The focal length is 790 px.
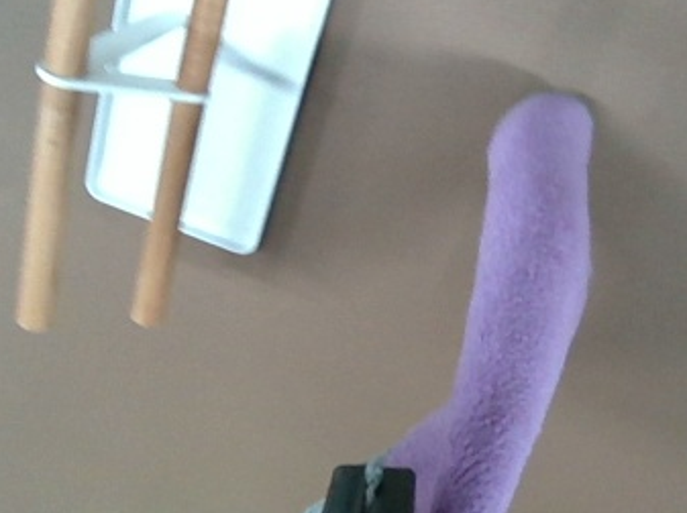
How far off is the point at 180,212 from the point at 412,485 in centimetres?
23.9

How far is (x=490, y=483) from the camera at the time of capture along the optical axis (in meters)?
0.173

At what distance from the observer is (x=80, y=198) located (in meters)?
0.490

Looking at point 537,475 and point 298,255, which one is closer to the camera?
point 298,255

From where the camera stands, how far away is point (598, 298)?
44.0cm

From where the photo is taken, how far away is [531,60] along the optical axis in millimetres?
392

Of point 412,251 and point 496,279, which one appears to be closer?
point 496,279

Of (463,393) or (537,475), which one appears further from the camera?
(537,475)

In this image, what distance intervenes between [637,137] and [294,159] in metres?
0.186

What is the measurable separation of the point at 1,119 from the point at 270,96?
0.166 m

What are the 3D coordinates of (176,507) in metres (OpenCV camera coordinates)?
(-0.120, 0.182, 0.589)

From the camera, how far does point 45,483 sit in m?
0.606

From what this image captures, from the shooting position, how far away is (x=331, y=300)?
0.482m

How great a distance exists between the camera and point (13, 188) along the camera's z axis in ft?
1.631

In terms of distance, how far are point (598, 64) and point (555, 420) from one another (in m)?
0.222

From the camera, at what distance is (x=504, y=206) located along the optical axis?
0.273 meters

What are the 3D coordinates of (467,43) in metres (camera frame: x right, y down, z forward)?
(0.064, -0.109, 0.396)
